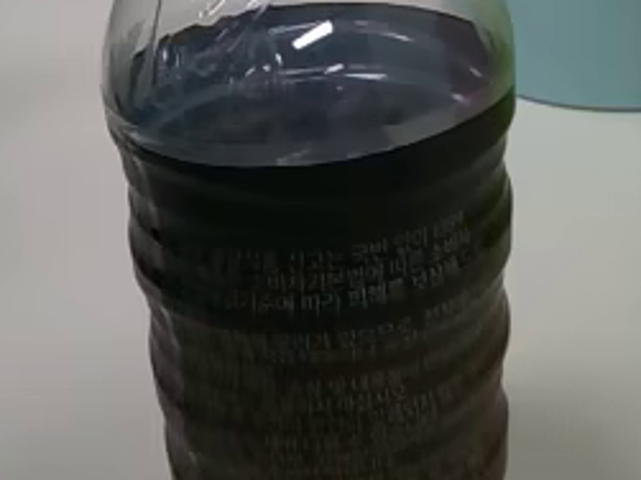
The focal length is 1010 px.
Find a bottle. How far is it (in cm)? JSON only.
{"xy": [320, 192], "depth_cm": 14.3}
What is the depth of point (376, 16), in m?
0.144
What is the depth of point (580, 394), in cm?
26.7
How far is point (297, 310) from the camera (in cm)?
15.2
